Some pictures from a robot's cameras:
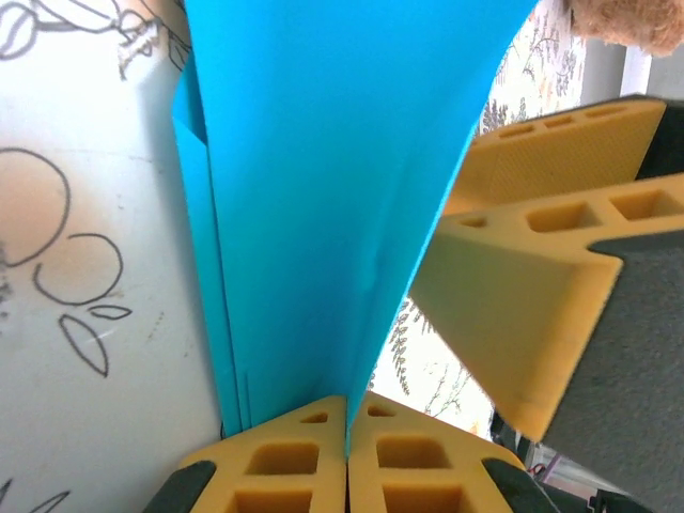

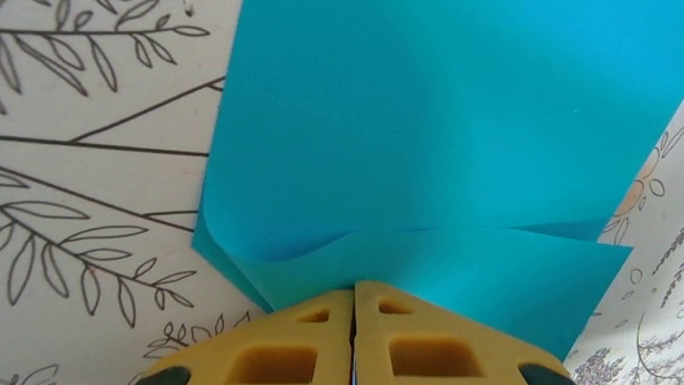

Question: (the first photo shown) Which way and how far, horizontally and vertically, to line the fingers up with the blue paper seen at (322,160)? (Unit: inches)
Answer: You'd go 0.2 in left and 2.2 in up.

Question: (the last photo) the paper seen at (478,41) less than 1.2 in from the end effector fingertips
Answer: no

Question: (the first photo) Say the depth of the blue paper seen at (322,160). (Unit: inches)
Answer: 2.6 in or so.

